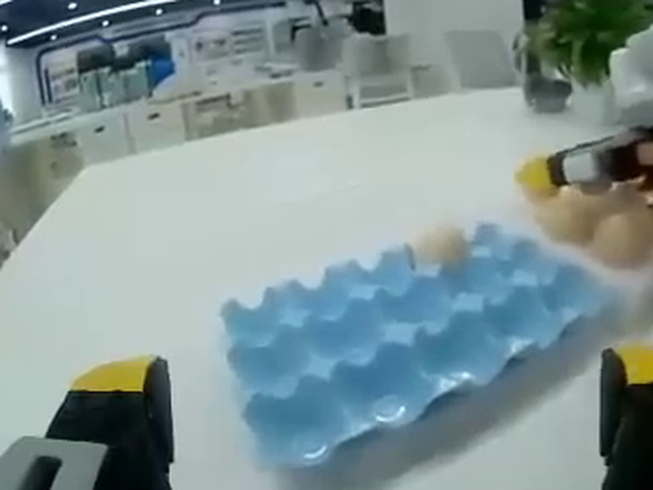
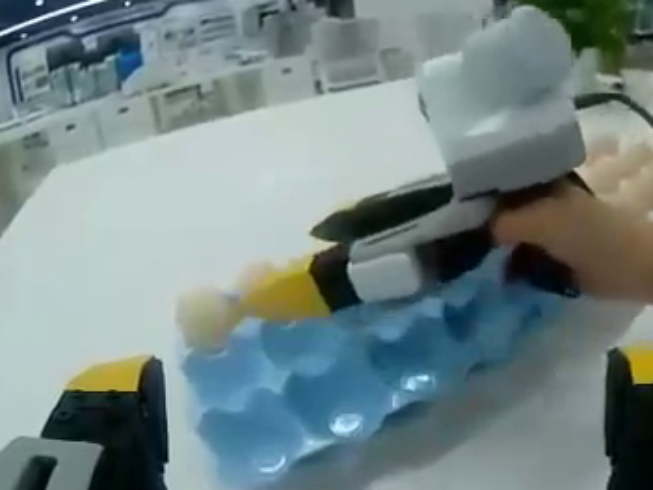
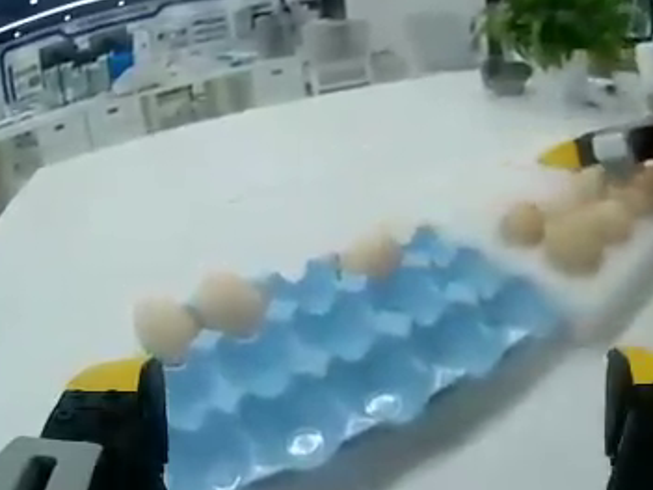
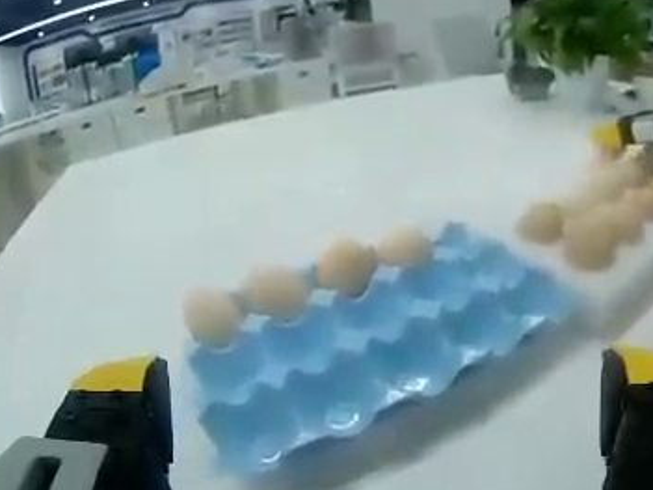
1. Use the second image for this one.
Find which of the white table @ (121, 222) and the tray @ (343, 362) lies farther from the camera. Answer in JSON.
{"result": "white table"}
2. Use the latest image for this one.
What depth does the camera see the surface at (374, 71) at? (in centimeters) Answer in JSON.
{"result_cm": 287}
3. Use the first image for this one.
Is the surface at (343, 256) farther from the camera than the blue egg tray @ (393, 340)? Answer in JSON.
{"result": true}
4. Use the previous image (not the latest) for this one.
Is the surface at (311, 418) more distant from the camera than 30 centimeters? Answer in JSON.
{"result": false}
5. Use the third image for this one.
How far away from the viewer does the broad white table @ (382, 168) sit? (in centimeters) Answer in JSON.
{"result_cm": 53}
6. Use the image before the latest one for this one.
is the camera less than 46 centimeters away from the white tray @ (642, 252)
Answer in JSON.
{"result": true}
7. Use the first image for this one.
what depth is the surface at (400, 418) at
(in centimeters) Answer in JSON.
{"result_cm": 19}
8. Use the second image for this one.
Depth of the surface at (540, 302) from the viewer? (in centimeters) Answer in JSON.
{"result_cm": 22}
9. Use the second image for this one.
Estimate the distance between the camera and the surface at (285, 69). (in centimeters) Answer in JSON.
{"result_cm": 262}
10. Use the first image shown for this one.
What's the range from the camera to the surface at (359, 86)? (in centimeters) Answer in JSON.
{"result_cm": 281}
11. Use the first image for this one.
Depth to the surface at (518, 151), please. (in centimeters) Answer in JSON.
{"result_cm": 59}
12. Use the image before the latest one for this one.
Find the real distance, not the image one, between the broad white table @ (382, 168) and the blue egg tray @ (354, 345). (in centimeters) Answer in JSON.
{"result_cm": 35}
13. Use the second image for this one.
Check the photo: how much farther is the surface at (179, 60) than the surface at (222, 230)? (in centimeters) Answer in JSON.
{"result_cm": 238}
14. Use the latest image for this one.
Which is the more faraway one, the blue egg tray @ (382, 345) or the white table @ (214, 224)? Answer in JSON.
{"result": "white table"}
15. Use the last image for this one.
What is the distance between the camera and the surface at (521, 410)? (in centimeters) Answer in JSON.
{"result_cm": 20}
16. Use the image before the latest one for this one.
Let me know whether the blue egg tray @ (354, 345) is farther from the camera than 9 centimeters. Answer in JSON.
{"result": true}
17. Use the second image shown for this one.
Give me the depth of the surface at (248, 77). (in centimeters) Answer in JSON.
{"result_cm": 267}
